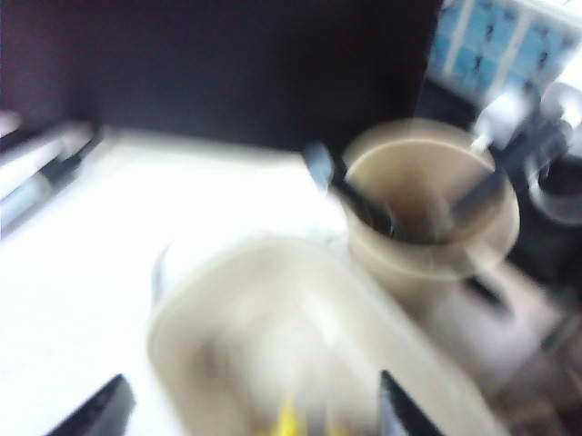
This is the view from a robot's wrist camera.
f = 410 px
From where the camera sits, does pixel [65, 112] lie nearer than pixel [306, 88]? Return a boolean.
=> false
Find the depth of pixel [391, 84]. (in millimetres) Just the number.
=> 188
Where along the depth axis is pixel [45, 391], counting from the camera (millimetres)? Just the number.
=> 229
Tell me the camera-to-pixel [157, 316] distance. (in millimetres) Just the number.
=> 211
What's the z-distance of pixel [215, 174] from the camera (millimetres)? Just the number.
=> 305
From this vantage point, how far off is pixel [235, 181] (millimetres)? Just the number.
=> 301
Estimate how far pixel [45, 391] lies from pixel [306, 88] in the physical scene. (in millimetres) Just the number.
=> 217
